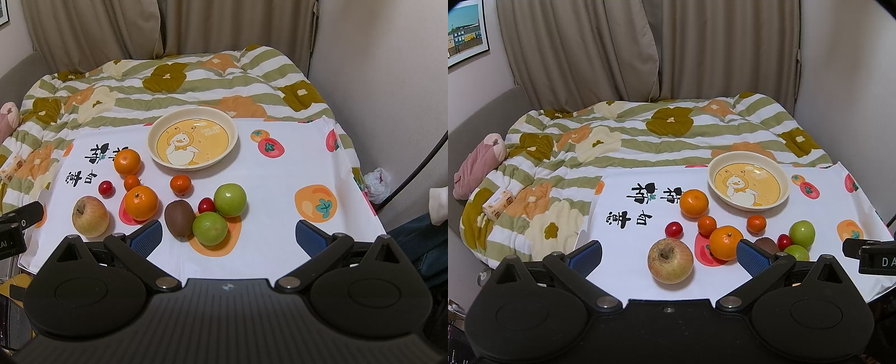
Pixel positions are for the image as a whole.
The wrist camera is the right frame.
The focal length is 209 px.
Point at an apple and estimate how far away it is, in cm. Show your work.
Location: (670, 260)
Opposite edges: (650, 273), (689, 248)
Apparent span = sqrt((689 - 650)^2 + (273 - 248)^2) = 46 px
Physical span ≈ 7.0 cm
Distance from the camera = focal length * physical span / apparent span = 209 * 7.0 / 46 = 31.8 cm
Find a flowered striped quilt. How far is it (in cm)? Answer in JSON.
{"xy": [622, 139], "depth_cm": 99.0}
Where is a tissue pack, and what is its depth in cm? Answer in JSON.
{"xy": [498, 202], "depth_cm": 66.5}
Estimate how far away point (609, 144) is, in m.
0.98
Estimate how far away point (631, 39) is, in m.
0.99
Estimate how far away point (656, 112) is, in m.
1.16
